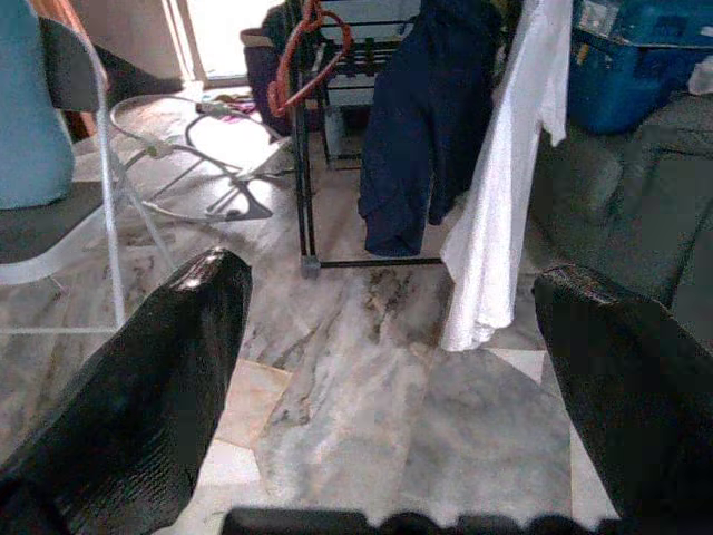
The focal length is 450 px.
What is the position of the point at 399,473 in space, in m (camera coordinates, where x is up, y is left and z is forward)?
(-0.396, -0.080, 0.849)

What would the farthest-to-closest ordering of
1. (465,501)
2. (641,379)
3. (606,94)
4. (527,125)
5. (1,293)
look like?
(1,293) > (606,94) > (465,501) > (527,125) > (641,379)

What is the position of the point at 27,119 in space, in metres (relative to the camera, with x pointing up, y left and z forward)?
(0.275, 0.632, 0.862)

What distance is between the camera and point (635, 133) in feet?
3.00

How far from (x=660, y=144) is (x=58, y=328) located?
1.46 m

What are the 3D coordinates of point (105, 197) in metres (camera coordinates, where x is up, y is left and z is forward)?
(0.135, 0.519, 0.928)

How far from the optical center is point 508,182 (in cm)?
68.2

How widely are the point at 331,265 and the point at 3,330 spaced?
2.899ft

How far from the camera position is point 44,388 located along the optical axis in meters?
1.04

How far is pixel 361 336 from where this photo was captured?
1.14 m

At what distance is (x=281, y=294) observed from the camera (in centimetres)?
128.5

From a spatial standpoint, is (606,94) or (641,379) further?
(606,94)

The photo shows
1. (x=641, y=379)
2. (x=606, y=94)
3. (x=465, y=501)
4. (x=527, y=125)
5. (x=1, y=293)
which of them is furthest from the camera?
(x=1, y=293)

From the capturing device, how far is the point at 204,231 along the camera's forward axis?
1567 mm

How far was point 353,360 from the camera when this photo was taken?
1076 mm

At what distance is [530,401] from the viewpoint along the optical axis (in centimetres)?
96.5

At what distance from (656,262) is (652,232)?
0.06 m

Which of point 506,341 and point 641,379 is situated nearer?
point 641,379

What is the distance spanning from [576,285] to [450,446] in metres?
0.89

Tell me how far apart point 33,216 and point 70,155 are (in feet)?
0.47

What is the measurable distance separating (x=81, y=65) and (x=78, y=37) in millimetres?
55

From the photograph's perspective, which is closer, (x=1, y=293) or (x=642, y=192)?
(x=642, y=192)

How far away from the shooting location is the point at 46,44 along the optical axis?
89.3 centimetres
